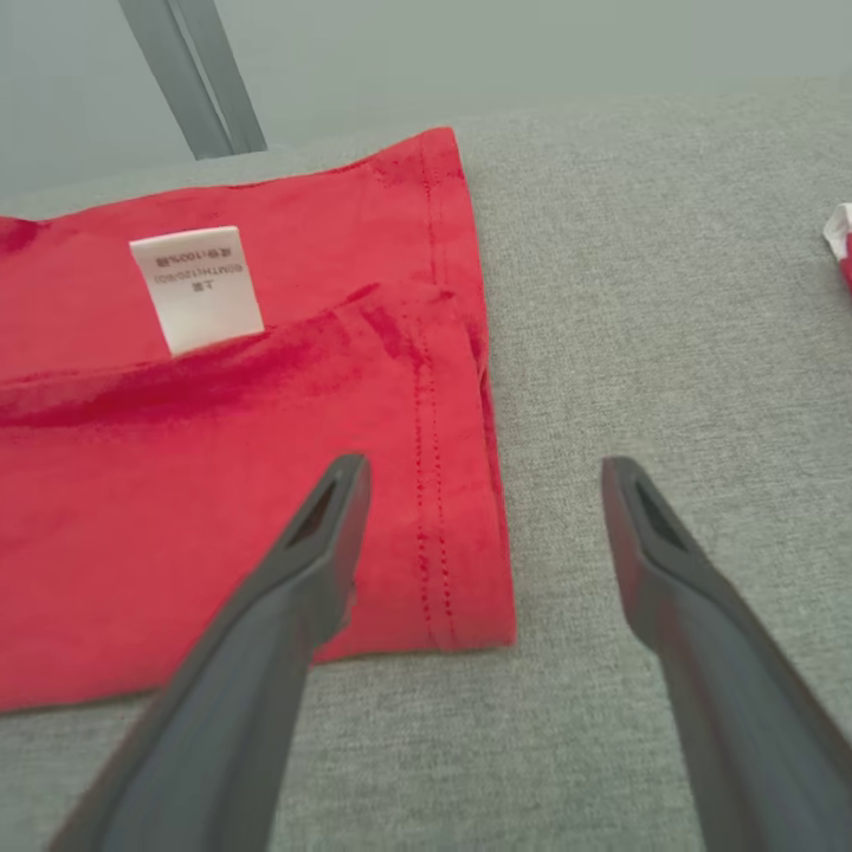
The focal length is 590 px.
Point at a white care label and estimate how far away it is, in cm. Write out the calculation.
Pixel: (194, 268)
Opposite edges: (152, 299), (247, 272)
Apparent span = √((247 − 152)² + (299 − 272)²) = 99 px
True span ≈ 2.6 cm
Distance from the camera = focal length × true span ÷ apparent span = 590 × 2.6 ÷ 99 = 15.5 cm
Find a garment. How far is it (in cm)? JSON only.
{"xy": [10, 489], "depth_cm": 16.6}
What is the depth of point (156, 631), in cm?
14.0
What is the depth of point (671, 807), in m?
0.12
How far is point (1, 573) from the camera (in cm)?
15.2
